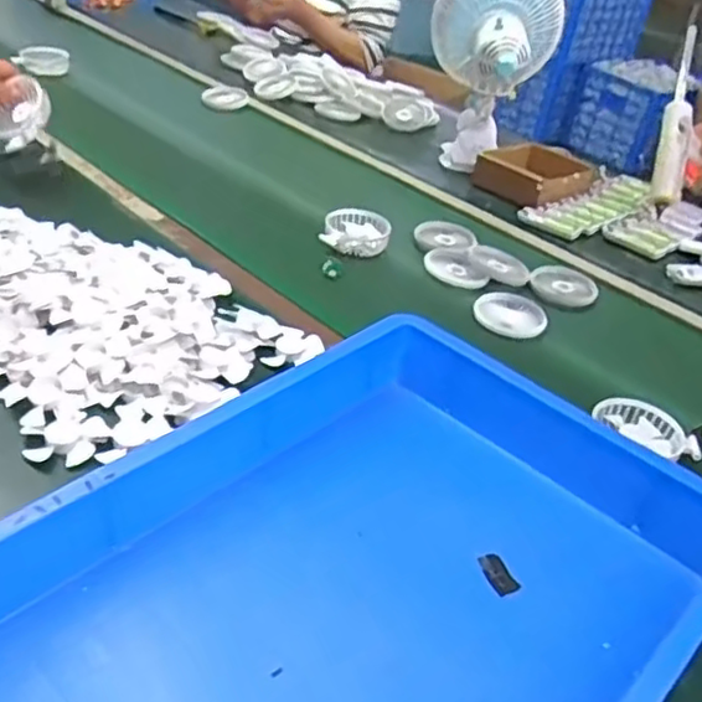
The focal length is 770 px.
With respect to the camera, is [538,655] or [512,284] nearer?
[538,655]

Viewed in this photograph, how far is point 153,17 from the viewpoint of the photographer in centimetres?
175.3

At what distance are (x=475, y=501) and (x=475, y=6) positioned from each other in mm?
822

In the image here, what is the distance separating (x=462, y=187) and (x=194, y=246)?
474 mm

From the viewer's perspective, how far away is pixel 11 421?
0.675 m

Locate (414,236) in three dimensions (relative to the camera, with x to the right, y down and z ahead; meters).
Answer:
(0.089, -0.159, 1.079)

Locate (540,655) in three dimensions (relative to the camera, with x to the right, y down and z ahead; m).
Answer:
(0.140, 0.225, 0.564)

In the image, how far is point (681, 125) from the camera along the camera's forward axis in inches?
44.62

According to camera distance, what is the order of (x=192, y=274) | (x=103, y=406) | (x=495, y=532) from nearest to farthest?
1. (x=495, y=532)
2. (x=103, y=406)
3. (x=192, y=274)

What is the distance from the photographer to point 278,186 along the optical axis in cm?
114.8

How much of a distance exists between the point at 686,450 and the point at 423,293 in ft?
1.153

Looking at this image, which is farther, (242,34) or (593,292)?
(242,34)

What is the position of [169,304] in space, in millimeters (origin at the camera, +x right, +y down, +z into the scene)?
(-186, -47, 783)

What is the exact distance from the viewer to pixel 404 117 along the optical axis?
1.409 metres

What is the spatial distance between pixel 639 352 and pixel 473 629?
0.510 m

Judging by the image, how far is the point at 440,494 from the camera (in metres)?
0.666

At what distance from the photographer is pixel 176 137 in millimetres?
1299

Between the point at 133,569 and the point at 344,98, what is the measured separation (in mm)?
1068

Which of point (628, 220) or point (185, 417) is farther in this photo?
point (628, 220)

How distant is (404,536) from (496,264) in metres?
0.487

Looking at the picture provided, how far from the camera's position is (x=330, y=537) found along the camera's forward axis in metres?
0.612

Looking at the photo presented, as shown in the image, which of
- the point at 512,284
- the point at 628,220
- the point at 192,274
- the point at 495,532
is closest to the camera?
the point at 495,532

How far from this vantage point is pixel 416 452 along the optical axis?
0.693 meters
